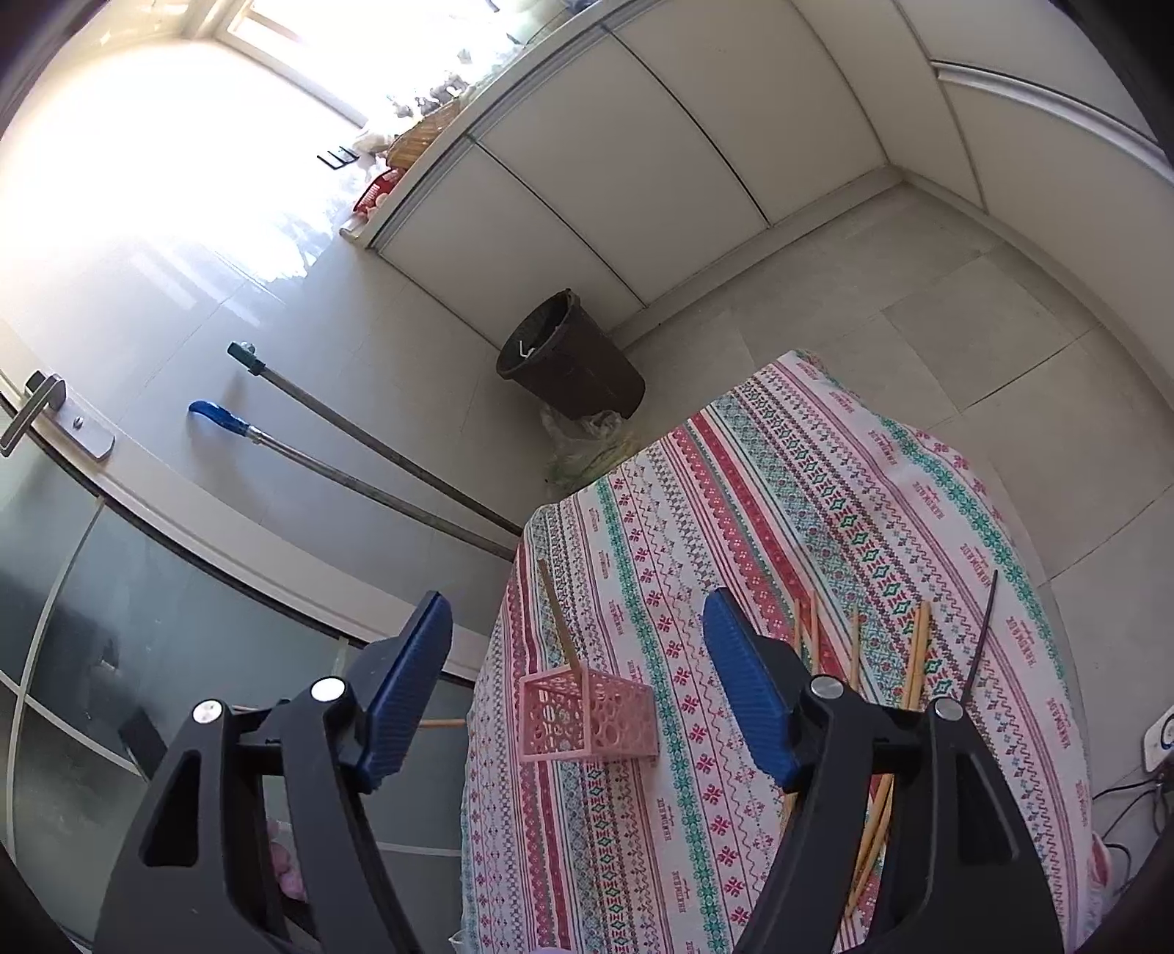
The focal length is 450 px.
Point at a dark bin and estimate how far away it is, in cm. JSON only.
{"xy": [560, 356], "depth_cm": 94.5}
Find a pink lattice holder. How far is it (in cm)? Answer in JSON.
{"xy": [560, 704], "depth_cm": 38.1}
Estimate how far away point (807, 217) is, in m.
0.897
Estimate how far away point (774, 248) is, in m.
0.980
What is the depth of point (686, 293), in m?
1.108
